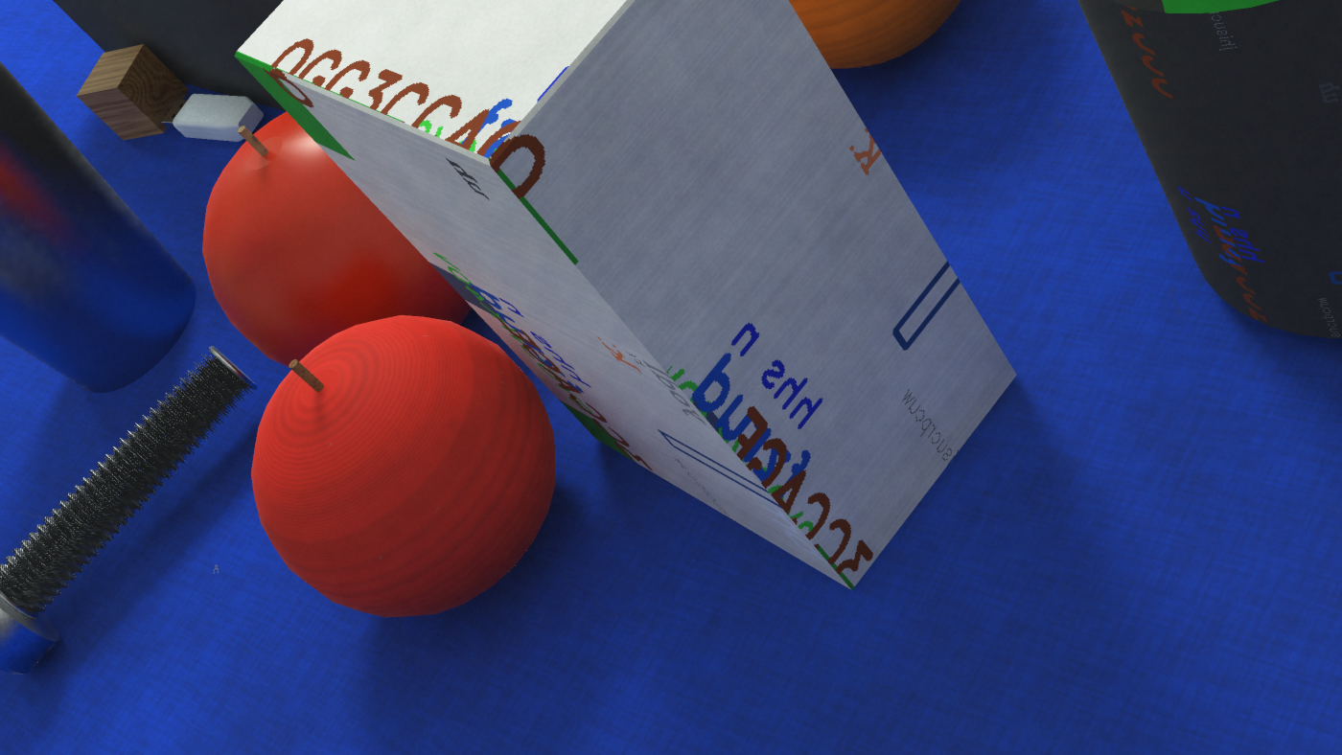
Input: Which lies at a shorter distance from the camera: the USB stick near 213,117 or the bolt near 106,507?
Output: the bolt
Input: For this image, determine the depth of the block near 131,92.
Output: 0.674 m
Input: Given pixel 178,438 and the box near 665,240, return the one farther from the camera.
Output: pixel 178,438
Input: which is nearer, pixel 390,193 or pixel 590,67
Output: pixel 590,67
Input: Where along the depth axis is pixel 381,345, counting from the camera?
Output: 0.413 m
